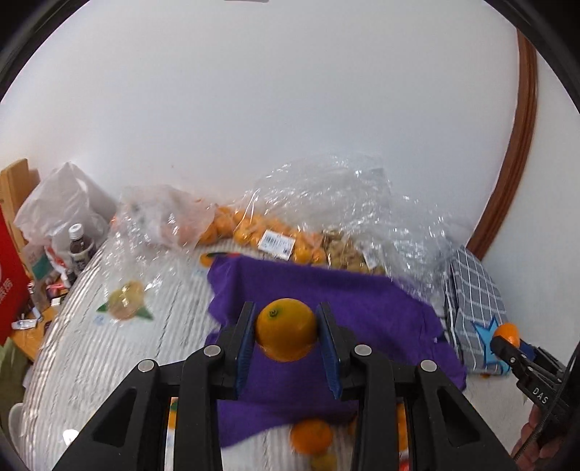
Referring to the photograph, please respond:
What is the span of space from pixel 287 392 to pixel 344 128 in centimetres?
45.0

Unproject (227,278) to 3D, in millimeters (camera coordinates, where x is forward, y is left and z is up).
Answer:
(282, 77, -35)

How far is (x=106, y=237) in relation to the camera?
1.228 ft

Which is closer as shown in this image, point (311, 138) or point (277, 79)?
point (277, 79)

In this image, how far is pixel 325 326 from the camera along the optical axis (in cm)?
9.7

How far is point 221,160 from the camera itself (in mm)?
406

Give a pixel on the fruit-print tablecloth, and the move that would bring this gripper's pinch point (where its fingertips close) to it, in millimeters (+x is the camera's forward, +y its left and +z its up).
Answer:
[109, 355], offset (44, 204, -85)

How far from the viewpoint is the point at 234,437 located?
0.489ft

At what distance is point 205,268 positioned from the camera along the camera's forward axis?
0.331m

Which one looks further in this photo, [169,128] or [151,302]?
[169,128]

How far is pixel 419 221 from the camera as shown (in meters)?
0.319

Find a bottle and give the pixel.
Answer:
[78,243]

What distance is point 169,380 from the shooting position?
0.063 meters

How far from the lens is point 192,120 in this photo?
352 millimetres

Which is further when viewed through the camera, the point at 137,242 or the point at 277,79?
the point at 277,79

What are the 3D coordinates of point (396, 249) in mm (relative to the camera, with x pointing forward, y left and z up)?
(384, -206, 4)

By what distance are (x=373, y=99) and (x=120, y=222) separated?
1.647ft

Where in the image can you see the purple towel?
(363,312)

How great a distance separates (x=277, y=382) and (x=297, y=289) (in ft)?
0.484

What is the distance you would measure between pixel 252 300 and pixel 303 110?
34.8cm
